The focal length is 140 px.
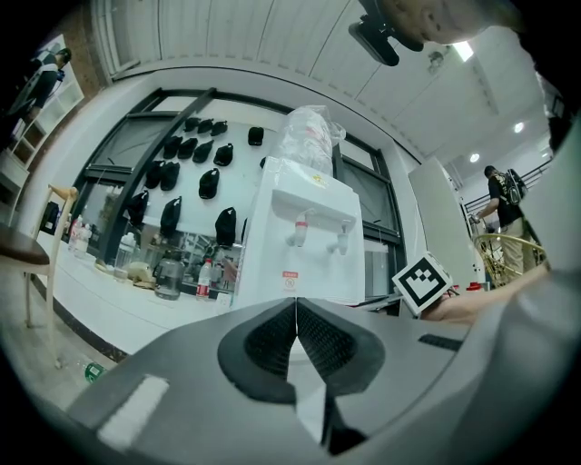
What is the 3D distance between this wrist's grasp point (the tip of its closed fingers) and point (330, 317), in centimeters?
3.7

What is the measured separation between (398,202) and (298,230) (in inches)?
71.88

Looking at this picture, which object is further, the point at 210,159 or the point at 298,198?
the point at 210,159

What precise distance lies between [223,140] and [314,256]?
4.436 ft

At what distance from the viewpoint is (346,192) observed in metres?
0.370

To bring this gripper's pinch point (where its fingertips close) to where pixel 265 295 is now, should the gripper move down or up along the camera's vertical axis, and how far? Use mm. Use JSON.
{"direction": "down", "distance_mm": 67}

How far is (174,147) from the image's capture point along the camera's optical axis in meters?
0.833

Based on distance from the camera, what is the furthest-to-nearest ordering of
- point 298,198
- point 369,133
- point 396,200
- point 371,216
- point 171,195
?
point 369,133, point 396,200, point 371,216, point 171,195, point 298,198

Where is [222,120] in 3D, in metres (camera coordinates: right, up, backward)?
(-0.739, 1.180, -1.130)

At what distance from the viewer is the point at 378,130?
154.8cm

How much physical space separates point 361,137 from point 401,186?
38.27 inches

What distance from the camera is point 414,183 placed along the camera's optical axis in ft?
4.172

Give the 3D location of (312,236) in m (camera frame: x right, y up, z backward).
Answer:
(0.049, -0.013, -0.324)

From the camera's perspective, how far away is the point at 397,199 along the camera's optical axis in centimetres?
148.6

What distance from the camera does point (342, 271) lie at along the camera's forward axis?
330mm

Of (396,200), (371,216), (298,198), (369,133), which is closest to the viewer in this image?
(298,198)

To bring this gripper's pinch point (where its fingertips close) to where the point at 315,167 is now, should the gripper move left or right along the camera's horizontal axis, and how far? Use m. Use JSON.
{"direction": "right", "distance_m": 0.068}

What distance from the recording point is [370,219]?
1.273 meters

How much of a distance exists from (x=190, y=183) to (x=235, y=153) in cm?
46.0

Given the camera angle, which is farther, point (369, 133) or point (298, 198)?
point (369, 133)

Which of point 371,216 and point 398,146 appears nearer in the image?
point 371,216

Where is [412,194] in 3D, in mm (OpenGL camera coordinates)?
(1420, 429, -1285)

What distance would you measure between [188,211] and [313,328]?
41.39 inches

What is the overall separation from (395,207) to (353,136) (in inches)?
48.12

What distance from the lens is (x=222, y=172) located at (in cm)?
96.8

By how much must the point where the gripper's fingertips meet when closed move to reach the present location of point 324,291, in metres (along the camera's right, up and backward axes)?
(0.066, -0.086, -0.184)

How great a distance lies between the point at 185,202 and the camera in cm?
81.7
